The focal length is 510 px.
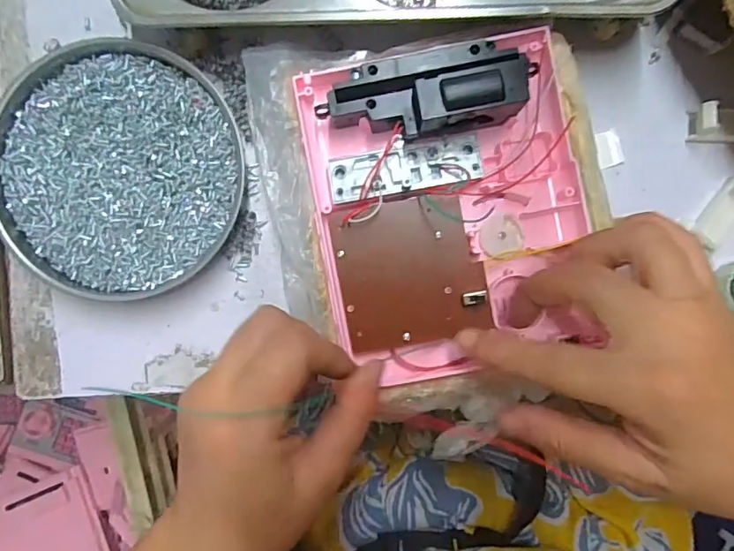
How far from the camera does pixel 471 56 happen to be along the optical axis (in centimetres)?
24.2

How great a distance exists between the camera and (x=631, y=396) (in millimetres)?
193

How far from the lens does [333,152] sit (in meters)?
0.266

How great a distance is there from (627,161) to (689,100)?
49 mm

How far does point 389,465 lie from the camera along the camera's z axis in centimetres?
36.8

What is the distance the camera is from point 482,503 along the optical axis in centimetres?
33.5

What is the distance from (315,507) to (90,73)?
252 mm

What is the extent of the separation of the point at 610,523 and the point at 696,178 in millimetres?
237

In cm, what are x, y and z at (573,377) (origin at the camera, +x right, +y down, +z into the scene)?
(8.3, 4.1, 20.4)

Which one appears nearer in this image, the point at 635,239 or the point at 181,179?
the point at 635,239

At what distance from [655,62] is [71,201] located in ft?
1.113

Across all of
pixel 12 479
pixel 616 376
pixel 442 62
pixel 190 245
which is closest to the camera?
pixel 616 376

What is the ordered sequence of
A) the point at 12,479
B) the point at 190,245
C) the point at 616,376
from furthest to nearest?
the point at 12,479
the point at 190,245
the point at 616,376

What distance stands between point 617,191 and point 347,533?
0.278 m

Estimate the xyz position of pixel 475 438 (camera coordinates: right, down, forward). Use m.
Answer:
(0.058, 0.087, 0.270)

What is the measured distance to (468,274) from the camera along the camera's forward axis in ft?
0.849

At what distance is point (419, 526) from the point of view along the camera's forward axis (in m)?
0.330

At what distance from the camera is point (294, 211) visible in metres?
0.259

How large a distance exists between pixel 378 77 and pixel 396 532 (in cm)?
27.9

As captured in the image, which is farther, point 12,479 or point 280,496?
point 12,479

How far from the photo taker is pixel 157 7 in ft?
0.840

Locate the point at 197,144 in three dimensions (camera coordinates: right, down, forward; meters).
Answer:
(-0.095, -0.073, 0.282)

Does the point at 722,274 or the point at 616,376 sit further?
the point at 722,274
